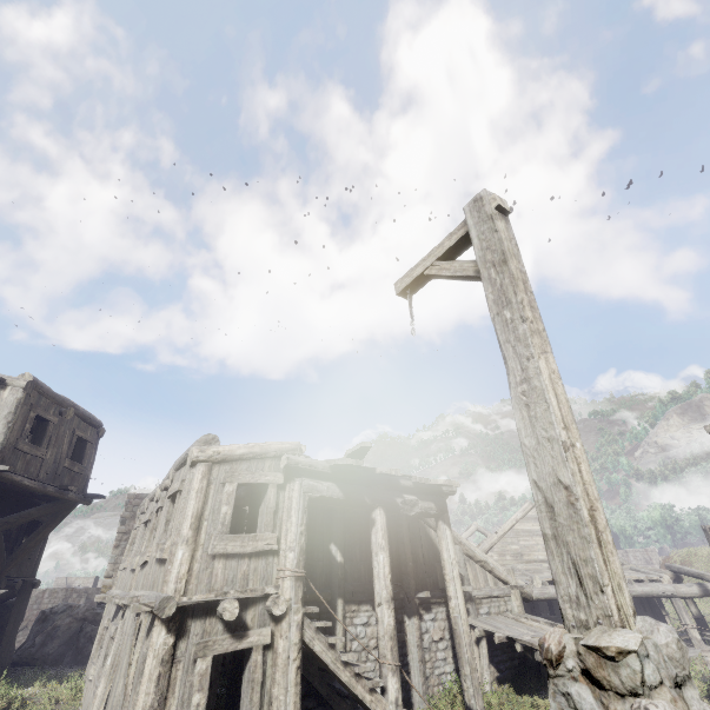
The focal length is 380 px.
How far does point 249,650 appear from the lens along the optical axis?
686 cm

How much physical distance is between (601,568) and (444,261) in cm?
299

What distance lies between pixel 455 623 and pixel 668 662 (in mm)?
8880

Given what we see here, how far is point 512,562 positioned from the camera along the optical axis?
19.5 meters

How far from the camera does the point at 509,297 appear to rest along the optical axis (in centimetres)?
310

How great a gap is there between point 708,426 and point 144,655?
13150 millimetres

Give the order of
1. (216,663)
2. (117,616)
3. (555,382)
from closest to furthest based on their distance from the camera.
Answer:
1. (555,382)
2. (216,663)
3. (117,616)

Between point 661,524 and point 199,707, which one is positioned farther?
point 661,524

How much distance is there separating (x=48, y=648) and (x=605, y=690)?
23284 mm

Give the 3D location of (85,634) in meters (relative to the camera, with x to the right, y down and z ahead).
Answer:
(-12.03, 12.47, 16.84)

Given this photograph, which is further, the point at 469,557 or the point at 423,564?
the point at 469,557

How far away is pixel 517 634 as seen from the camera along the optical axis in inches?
422

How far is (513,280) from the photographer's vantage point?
3120 millimetres

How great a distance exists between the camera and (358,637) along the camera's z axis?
979 centimetres

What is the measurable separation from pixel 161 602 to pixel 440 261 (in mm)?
6738

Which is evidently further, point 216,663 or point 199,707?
point 216,663

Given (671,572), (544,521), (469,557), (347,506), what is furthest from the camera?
(671,572)

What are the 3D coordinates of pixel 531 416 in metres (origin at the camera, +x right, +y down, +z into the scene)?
(1.24, 0.43, 2.64)

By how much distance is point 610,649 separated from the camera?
1809mm

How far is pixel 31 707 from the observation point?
407 inches

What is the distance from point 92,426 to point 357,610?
41.6ft

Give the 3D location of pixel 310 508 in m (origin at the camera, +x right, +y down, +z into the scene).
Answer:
(-1.26, 4.33, 10.65)

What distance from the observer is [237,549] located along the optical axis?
288 inches
